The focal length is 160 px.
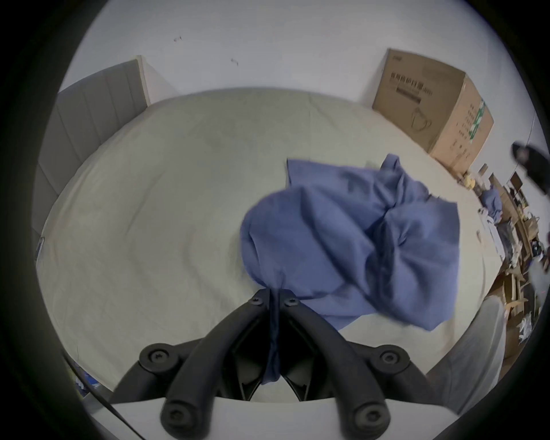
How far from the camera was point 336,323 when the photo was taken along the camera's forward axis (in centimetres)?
13.7

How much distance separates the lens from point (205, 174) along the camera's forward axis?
0.834 ft

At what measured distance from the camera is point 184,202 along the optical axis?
0.217 m

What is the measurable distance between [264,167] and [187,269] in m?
0.201

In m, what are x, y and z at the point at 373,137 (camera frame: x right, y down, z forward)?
(0.320, -0.273, 0.425)

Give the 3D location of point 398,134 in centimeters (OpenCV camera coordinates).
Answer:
(56.4, -39.2, 53.2)

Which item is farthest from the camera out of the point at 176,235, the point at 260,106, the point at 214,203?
the point at 260,106

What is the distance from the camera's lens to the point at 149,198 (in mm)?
217

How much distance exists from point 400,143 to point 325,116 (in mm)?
320

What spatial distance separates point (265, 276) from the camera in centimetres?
15.6

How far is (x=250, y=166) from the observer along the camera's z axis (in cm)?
27.0

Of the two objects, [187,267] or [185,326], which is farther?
[187,267]

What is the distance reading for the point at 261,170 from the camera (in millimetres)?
267

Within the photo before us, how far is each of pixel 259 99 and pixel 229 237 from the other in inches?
24.32

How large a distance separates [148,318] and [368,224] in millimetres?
304

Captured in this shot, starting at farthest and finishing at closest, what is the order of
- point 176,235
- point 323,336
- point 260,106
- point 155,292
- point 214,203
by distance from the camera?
point 260,106
point 214,203
point 176,235
point 155,292
point 323,336

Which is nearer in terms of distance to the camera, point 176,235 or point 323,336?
point 323,336

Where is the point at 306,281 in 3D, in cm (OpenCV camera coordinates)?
(3.2, 6.4, 16.0)

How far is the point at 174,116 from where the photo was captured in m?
0.440

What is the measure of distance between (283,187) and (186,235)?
157 millimetres

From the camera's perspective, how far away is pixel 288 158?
0.286m

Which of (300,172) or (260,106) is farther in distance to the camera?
(260,106)

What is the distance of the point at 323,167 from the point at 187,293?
28.4cm
